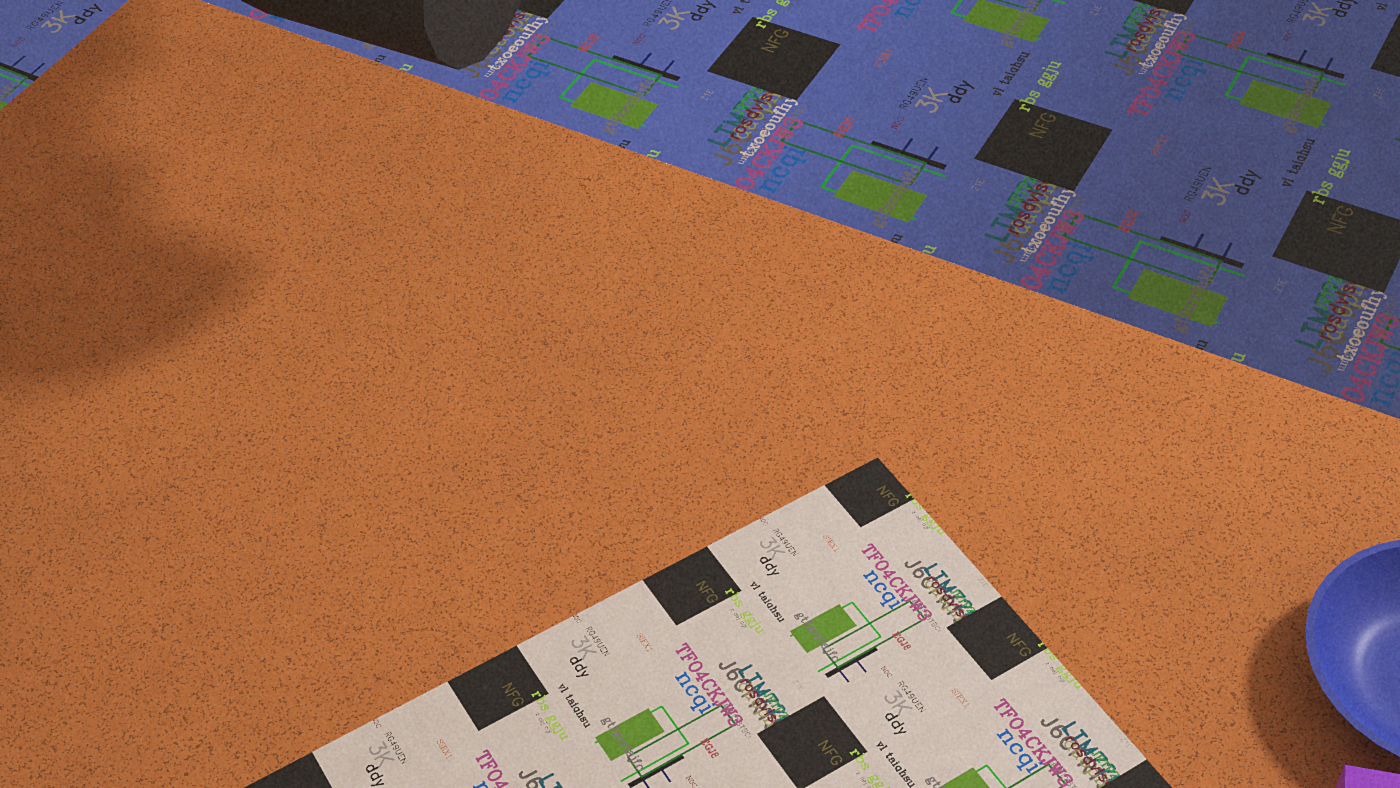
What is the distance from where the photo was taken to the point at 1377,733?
26.85 inches

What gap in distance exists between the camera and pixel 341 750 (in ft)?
2.33

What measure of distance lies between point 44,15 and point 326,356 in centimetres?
156.8

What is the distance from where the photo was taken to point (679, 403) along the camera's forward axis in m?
0.81

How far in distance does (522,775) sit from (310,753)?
7.8 centimetres

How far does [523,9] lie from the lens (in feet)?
7.22

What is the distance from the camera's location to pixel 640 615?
0.74 metres

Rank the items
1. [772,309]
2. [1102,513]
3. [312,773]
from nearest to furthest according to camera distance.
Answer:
1. [312,773]
2. [1102,513]
3. [772,309]

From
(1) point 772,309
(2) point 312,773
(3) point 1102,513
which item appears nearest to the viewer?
(2) point 312,773

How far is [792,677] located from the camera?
2.370 ft

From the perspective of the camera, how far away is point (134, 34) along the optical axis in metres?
0.99

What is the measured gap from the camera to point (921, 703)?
712 mm

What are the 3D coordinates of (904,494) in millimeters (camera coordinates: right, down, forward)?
(80, 39, 776)

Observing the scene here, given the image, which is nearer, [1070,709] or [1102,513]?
[1070,709]

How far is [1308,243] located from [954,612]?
1.29 m

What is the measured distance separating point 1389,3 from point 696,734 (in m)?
1.70

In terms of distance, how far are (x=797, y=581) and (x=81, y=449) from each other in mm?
301

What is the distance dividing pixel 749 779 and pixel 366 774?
13.6 centimetres

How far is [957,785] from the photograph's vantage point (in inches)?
27.16

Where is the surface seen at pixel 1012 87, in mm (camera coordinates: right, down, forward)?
(328, -321, 2077)

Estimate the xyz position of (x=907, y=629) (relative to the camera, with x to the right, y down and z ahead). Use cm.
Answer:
(7.7, 8.7, 73.4)

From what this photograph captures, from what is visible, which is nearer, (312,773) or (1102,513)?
(312,773)

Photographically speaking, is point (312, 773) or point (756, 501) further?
point (756, 501)
